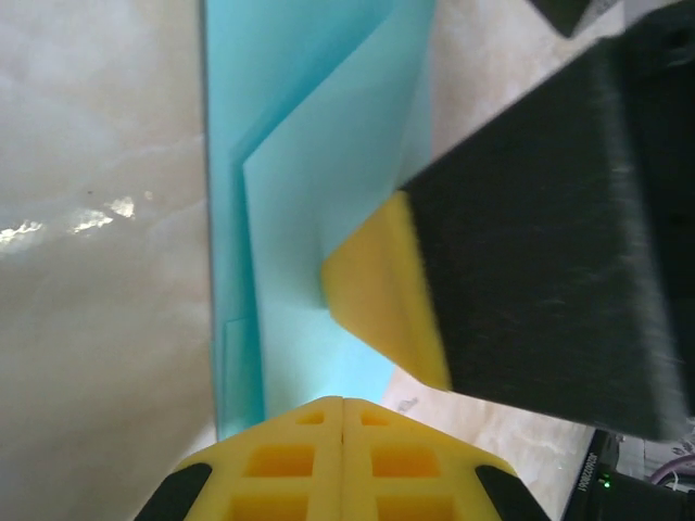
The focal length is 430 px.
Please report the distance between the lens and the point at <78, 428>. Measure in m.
0.077 metres
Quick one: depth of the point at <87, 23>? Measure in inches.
2.9 inches
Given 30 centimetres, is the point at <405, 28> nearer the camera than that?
yep
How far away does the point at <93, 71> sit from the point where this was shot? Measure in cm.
7.6 centimetres
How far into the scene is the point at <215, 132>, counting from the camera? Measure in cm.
9.4 centimetres
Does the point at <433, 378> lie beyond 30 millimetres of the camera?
yep
